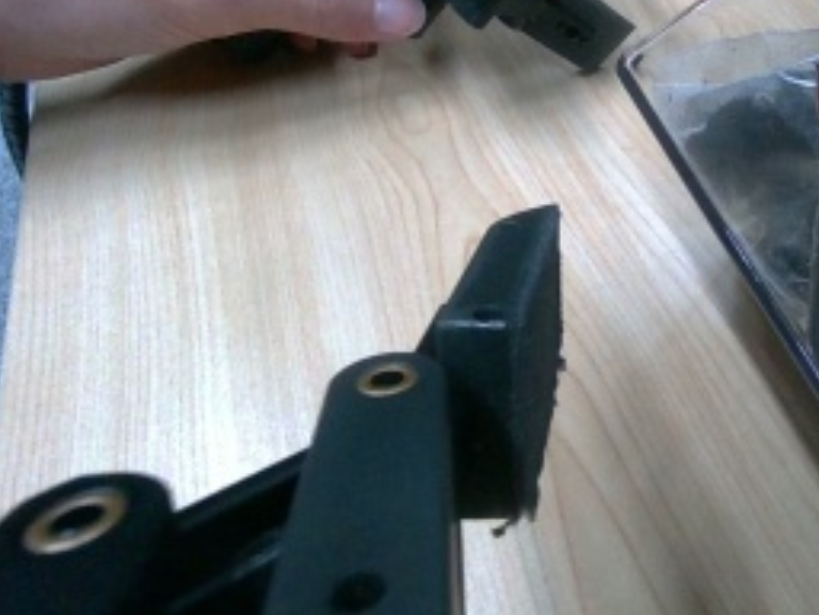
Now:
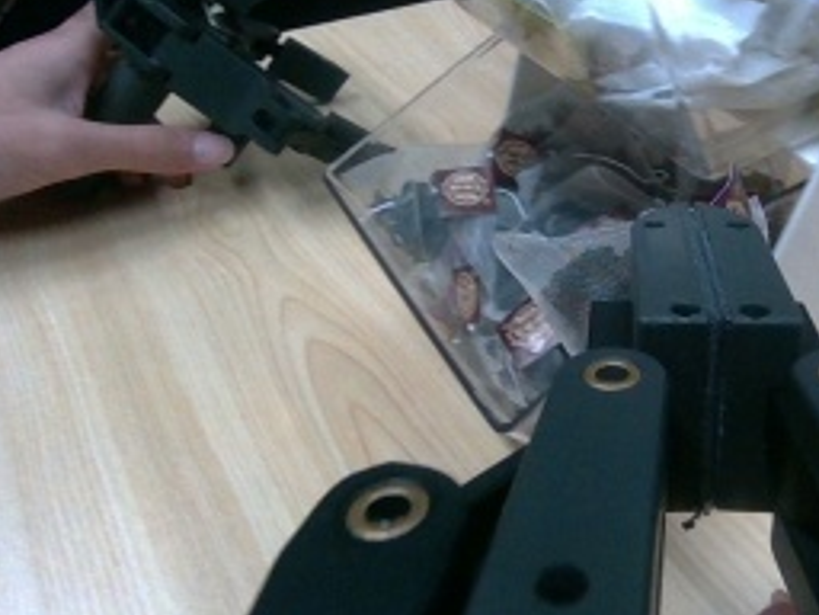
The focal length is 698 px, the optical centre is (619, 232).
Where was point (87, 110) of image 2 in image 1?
out of view
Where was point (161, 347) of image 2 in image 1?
[309, 287]
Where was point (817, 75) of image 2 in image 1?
out of view
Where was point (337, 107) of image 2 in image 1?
out of view
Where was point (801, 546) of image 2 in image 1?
on the gripper
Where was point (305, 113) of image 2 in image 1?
out of view
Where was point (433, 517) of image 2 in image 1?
on the gripper
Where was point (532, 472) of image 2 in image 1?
on the gripper
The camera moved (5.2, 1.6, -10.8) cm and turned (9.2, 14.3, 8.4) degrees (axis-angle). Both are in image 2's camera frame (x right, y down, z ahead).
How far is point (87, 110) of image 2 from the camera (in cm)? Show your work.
Same point in image 1: out of view, so can't triangulate
Estimated depth ≈ 31.4 cm
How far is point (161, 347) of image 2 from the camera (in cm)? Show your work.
Same point in image 1: (309, 287)
Lens distortion: small
Without the rotation = (309, 287) rotated by (-9.2, -14.3, -8.4) degrees = (76, 490)
Parallax in y = 490 - 347 = 143 px
Pixels from centre = 490 - 232 = 258 px
Depth = (focal length * move down - pixels from centre * move ahead) / parallax = (698 * 1.6 - 258 * (-10.8)) / 143 = (1116.8 - (-2786.4)) / 143 = 3903.2 / 143 = 27.3 cm
